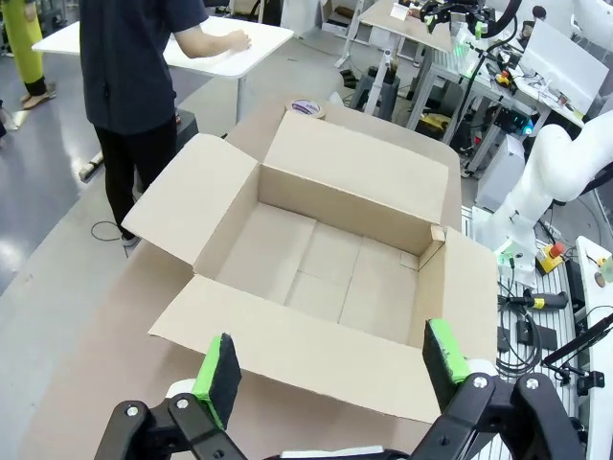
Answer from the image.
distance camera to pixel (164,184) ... 50.0 centimeters
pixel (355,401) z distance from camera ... 33.6 centimeters
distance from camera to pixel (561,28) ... 320.8 centimeters
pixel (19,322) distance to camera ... 119.2 centimeters
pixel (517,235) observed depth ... 82.0 centimeters
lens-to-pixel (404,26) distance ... 187.5 centimeters
